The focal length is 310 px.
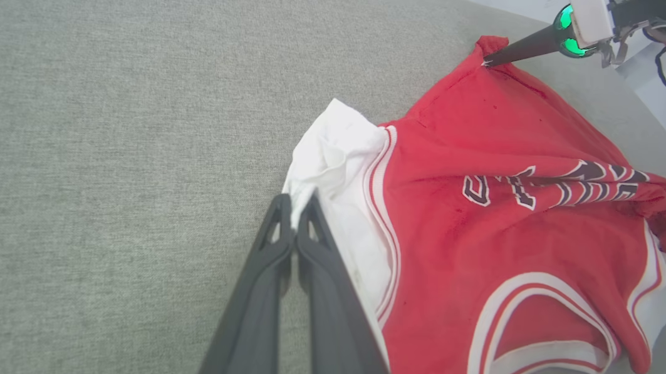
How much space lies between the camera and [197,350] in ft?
0.483

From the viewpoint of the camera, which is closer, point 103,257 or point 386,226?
point 103,257

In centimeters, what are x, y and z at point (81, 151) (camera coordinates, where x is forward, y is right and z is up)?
(16.0, -14.3, 2.0)

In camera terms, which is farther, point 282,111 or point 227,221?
point 282,111

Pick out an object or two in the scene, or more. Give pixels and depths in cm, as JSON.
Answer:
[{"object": "collar", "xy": [539, 353], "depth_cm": 21.6}]

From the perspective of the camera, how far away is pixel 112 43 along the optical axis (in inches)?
7.78

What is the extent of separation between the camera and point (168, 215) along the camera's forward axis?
0.164 m

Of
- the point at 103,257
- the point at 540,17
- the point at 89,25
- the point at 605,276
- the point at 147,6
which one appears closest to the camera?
the point at 103,257

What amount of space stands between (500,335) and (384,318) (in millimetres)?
84

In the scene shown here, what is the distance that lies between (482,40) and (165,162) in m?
0.360

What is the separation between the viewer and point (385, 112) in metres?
0.256

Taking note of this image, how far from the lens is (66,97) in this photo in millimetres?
169

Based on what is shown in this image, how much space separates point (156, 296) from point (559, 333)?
26.6 centimetres

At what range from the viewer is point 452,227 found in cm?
22.7

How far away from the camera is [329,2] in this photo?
1.030ft

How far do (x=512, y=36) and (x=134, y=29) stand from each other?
0.453 m

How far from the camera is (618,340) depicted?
0.810 ft

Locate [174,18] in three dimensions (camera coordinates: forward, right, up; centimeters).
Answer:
(22.8, -12.5, 13.4)
